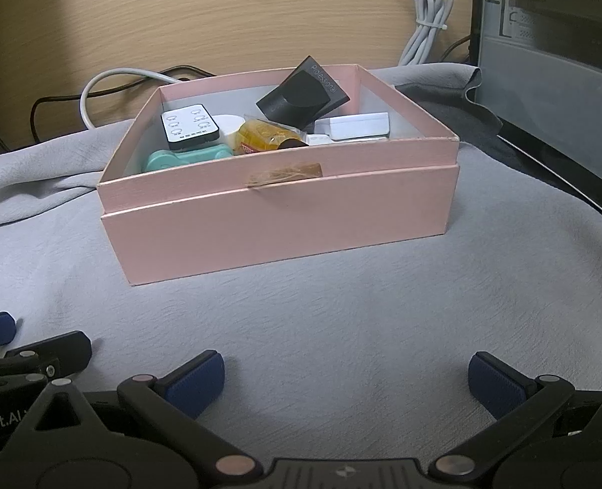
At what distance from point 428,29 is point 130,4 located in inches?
14.17

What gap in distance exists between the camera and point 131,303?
0.196 metres

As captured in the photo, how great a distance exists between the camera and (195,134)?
0.262m

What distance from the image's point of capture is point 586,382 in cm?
12.4

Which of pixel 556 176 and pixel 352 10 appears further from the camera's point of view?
pixel 352 10

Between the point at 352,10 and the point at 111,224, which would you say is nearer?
the point at 111,224

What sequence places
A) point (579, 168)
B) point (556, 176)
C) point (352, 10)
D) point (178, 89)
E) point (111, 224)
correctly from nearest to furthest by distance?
point (111, 224) < point (579, 168) < point (556, 176) < point (178, 89) < point (352, 10)

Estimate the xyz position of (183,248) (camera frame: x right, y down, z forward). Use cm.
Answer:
(-6.5, 0.1, 19.8)

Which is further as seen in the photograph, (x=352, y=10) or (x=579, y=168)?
(x=352, y=10)

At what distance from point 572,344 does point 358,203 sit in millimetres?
137

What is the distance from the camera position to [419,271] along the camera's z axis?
0.199 meters

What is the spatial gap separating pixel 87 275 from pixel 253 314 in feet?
0.414

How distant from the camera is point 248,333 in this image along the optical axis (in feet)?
0.568

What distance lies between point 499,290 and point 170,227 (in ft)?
0.591

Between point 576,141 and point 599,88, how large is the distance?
0.176 ft

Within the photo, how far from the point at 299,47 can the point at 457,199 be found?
0.288m

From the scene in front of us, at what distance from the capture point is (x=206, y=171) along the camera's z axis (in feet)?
0.582

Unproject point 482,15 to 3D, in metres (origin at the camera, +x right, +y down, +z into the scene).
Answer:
(0.191, -0.261, 0.321)

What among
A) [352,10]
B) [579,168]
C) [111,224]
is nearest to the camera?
[111,224]

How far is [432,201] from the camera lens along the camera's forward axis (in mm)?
209

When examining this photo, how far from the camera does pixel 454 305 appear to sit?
6.90 inches

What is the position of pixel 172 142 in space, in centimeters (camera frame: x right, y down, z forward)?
(-9.4, -7.4, 25.3)

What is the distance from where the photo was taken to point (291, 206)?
0.195 m
